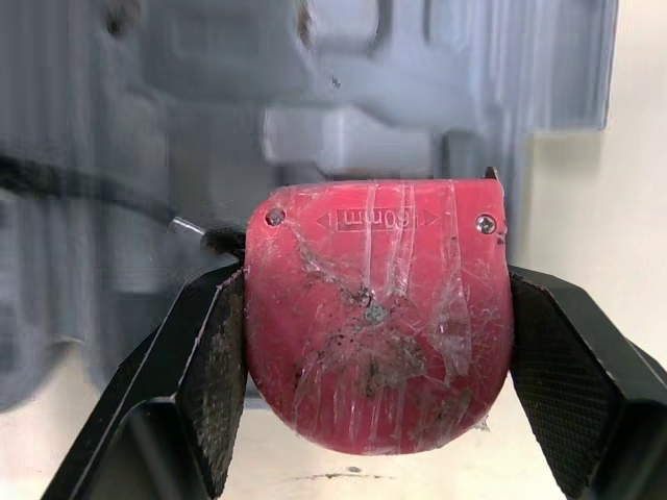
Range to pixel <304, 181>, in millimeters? I'd estimate 114 mm.
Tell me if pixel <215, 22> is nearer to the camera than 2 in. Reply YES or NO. NO.
